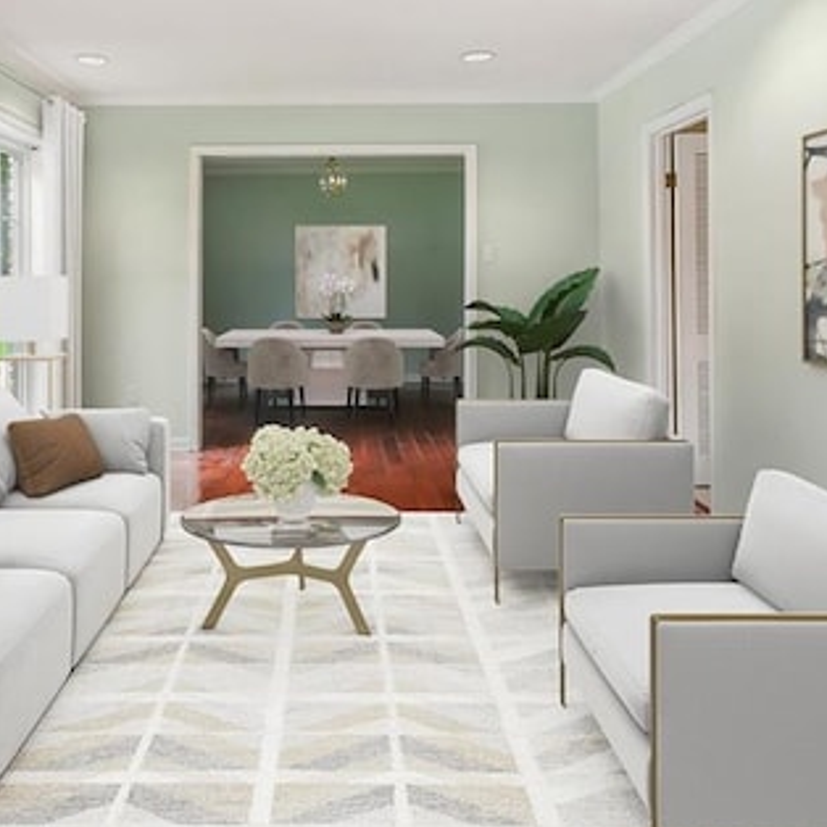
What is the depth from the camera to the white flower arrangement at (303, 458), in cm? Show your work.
Edge pixels: (242, 462), (352, 462)
Physical size parallel to the image plane: about 40.4 cm
Size in pixels = 352 - 242 = 110 px
Focal length: about 980 px
Distance = focal length * physical size / size in pixels = 980 * 40.4 / 110 = 359.9 cm
